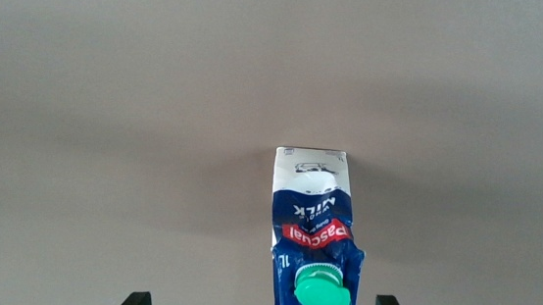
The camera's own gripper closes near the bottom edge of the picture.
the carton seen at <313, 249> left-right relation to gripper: right
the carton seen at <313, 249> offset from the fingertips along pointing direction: 3.6 inches
